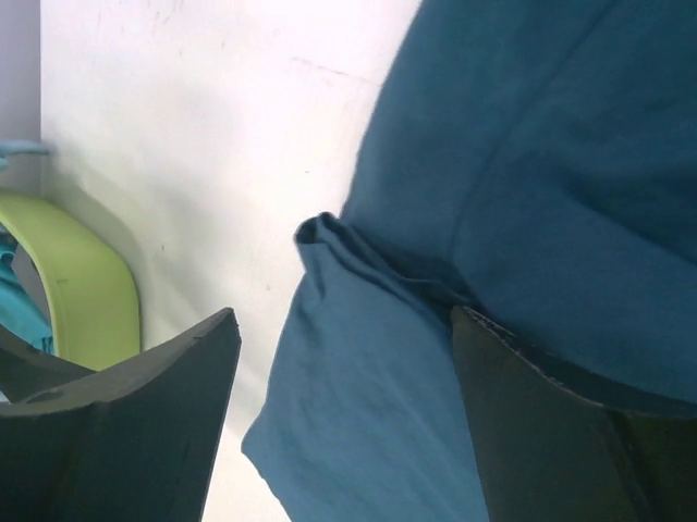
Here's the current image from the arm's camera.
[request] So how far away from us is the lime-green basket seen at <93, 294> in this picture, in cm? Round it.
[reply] The lime-green basket seen at <93, 294> sits about 36 cm away.
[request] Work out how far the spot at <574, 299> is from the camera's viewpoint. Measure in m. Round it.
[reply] Its depth is about 0.13 m.
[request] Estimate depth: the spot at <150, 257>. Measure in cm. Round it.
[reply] About 38 cm from the camera.
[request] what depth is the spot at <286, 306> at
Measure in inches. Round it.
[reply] Maybe 11 in.
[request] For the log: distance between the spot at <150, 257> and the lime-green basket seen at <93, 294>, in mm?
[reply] I get 55 mm.
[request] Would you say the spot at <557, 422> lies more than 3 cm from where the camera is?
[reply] Yes
